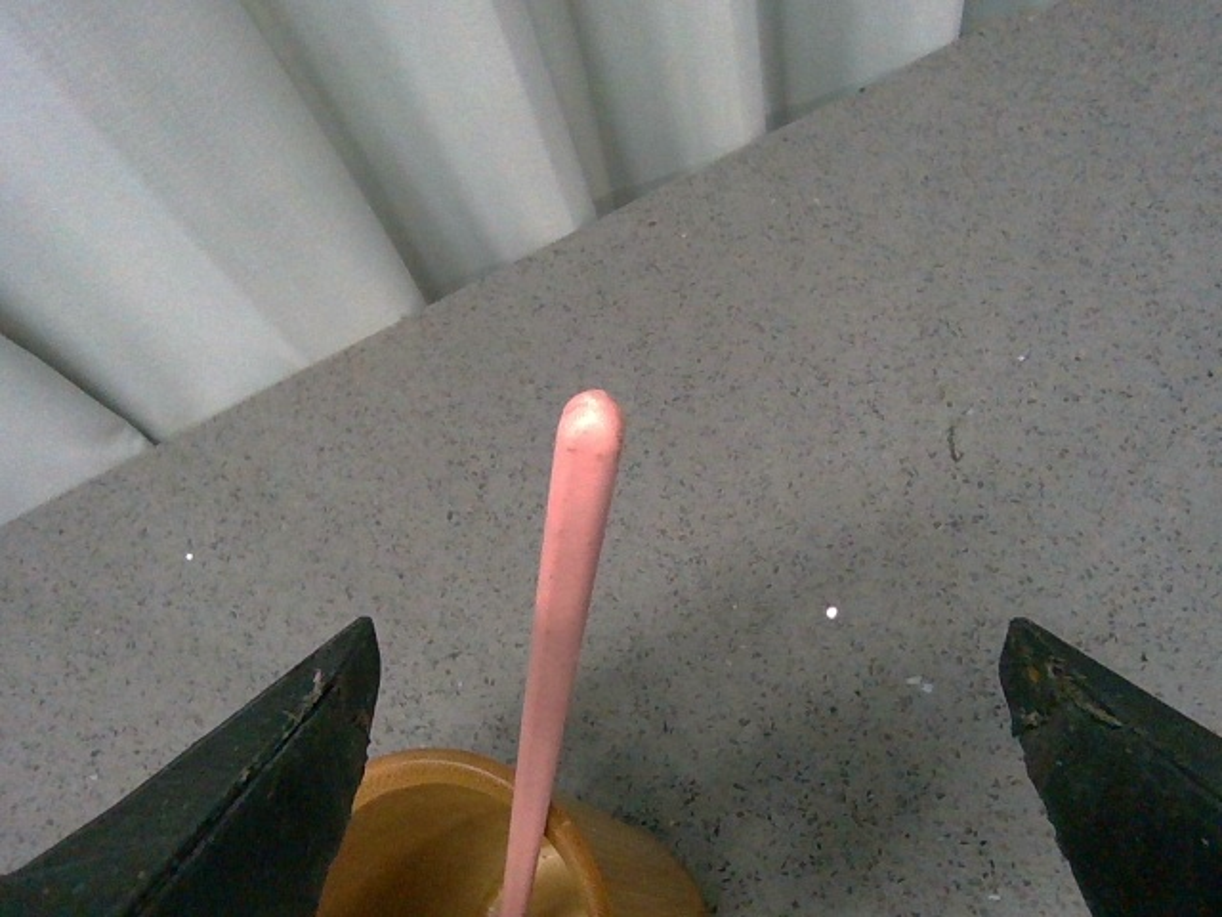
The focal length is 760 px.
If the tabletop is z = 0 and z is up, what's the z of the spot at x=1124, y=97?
0 inches

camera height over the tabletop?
11 inches

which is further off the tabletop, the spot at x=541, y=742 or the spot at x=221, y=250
the spot at x=541, y=742

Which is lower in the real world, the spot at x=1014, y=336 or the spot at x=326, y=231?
the spot at x=1014, y=336

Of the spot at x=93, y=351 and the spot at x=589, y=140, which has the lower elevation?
the spot at x=589, y=140

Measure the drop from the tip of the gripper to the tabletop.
7 inches

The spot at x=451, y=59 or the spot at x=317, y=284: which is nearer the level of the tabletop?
the spot at x=317, y=284

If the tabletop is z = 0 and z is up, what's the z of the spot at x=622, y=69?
2 inches

